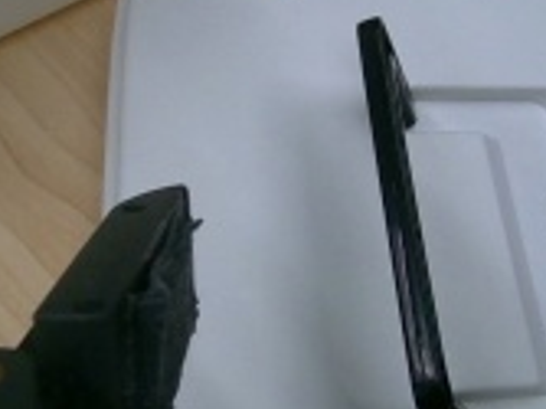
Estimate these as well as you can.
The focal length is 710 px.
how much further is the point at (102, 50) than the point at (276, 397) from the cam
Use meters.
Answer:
0.055 metres
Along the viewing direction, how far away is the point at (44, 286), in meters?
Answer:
0.213 metres
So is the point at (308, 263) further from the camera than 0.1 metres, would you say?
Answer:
yes
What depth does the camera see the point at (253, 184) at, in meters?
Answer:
0.218 metres
